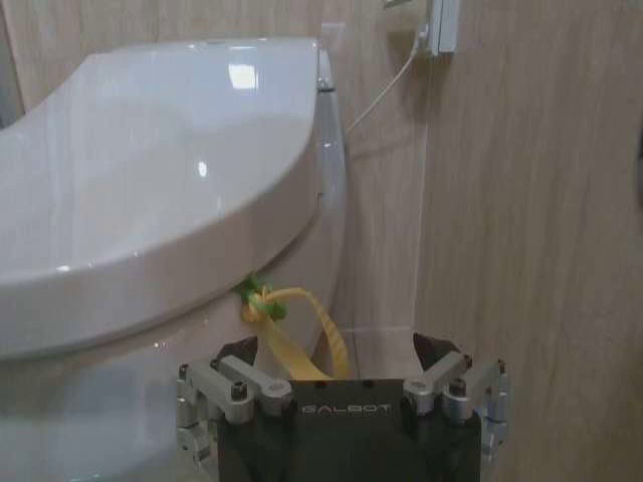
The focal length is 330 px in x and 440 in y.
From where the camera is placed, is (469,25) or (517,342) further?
(469,25)

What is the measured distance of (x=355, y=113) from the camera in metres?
0.78

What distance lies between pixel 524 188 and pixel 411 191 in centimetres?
37.8

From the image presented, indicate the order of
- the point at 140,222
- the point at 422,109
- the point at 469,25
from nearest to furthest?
the point at 140,222, the point at 469,25, the point at 422,109

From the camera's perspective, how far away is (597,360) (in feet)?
1.12

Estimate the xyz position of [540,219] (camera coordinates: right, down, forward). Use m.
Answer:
(0.291, -0.026, 0.436)

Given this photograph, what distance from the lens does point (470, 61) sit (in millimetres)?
639

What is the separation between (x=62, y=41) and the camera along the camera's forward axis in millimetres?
709

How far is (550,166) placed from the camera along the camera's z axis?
1.375ft

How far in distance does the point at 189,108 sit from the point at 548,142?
0.45 meters

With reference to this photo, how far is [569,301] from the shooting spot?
38.2 centimetres

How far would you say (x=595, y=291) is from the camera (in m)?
0.35

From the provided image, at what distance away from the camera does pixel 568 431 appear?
1.238ft

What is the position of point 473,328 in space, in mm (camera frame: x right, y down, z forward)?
(279, 118, 607)

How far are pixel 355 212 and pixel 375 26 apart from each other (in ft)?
1.09

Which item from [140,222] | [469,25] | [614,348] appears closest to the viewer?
[140,222]

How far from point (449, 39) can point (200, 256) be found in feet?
2.18

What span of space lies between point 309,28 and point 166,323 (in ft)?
2.20

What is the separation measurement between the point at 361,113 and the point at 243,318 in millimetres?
603

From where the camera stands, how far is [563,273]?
0.39 metres

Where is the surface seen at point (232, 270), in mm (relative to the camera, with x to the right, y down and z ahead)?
(-74, 15, 262)

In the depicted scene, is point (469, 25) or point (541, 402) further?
point (469, 25)

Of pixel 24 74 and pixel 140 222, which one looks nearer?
pixel 140 222
